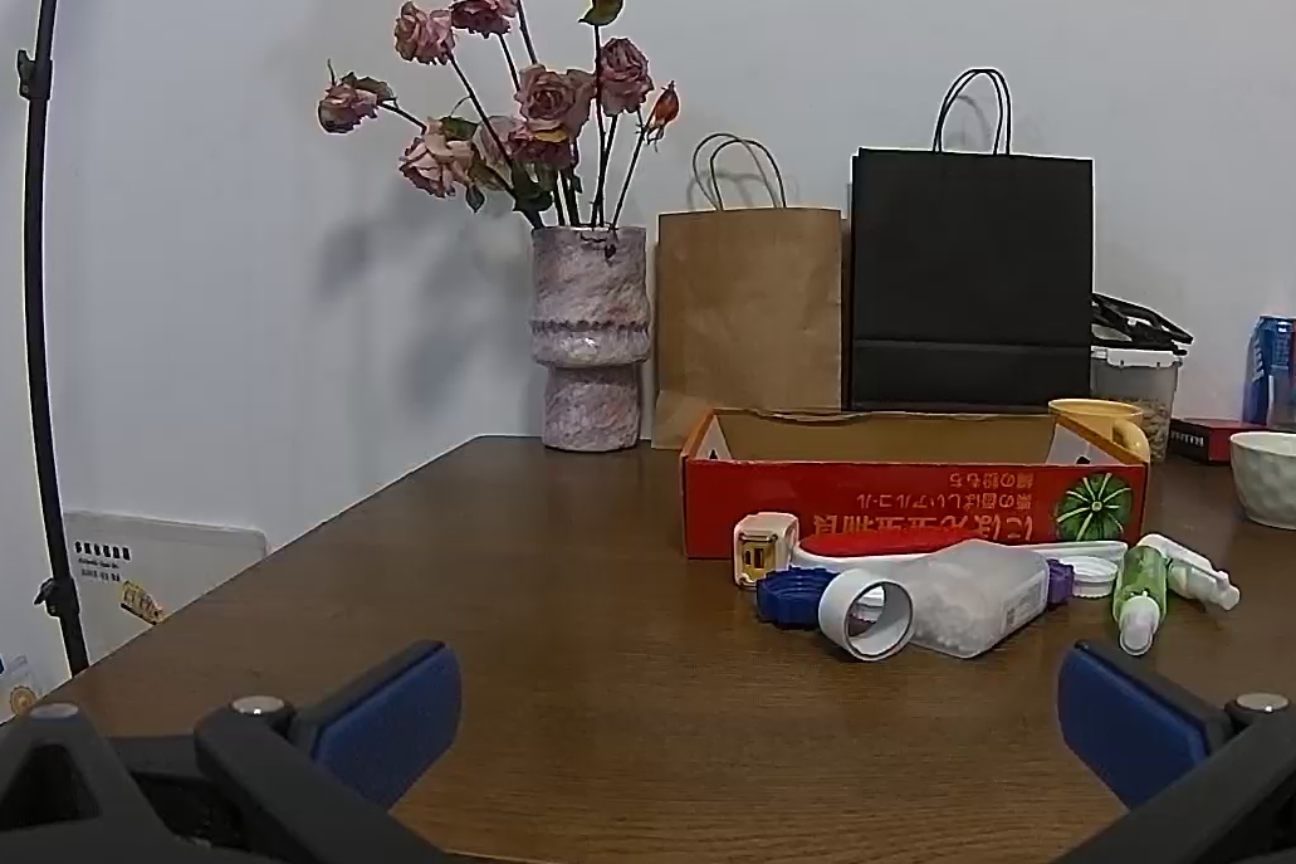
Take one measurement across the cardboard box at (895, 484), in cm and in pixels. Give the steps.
Physical span ~ 33.3 cm
Endpoints: (683, 484), (1147, 484)
Apparent span = 1147 - 683 = 464 px
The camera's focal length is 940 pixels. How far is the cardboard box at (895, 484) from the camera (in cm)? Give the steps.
Depth = focal length * physical span / apparent span = 940 * 33.3 / 464 = 67.5 cm
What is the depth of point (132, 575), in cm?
119.8
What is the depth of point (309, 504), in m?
1.170
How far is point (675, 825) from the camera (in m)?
0.332
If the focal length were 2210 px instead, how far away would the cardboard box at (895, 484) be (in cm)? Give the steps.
Depth = focal length * physical span / apparent span = 2210 * 33.3 / 464 = 158.6 cm
